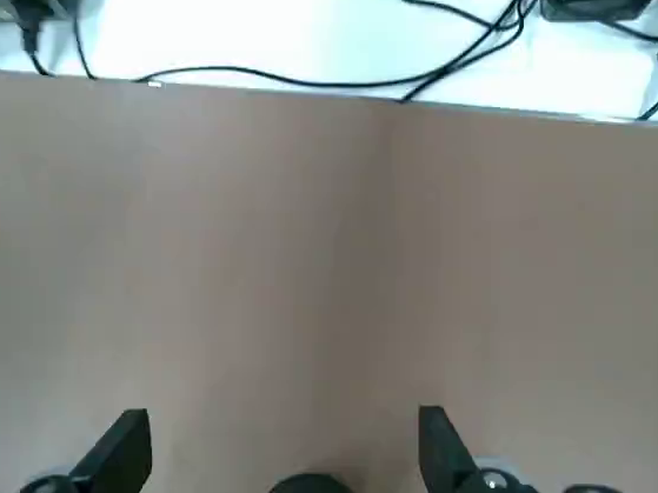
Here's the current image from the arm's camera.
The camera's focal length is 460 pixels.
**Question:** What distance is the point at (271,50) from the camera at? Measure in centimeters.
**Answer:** 42.1

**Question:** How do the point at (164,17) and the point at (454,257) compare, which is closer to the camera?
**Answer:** point at (454,257)

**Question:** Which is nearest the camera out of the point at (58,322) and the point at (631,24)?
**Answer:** point at (58,322)

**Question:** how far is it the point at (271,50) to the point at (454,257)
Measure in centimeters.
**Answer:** 25.1

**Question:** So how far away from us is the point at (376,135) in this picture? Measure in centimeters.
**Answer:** 38.7

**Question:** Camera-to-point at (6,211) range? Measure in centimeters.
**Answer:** 38.4

